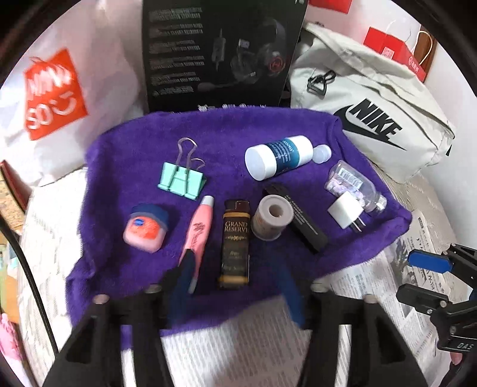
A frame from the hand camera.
<question>Using a camera-centered coordinate system with x right, y up, z backward, where is the blue lid, in cm?</question>
<answer>-6.9, -0.4, -13.8</answer>
<question>Where is the mint binder clip located with respect to the camera? Answer as x, y, z in cm, with axes x right, y up, z backward.</question>
<answer>-5.0, 2.6, -16.5</answer>
<question>pos of the white plug adapter relative to cam, x right, y up, z backward, in cm</question>
<answer>11.1, -0.4, -15.9</answer>
<question>Report x, y, z in cm for the brown lighter, relative to the camera, with axes x right, y up, z backward.</question>
<answer>0.0, -2.5, -14.5</answer>
<question>in camera coordinates (x right, y up, z backward), what is the position of the white-and-blue bottle? use cm.</question>
<answer>4.3, 4.9, -17.2</answer>
<question>Where in 3D space is the pink tube, relative to the camera? Use the camera axes x right, y up, z backward and give the answer in cm.</question>
<answer>-3.0, -1.8, -14.4</answer>
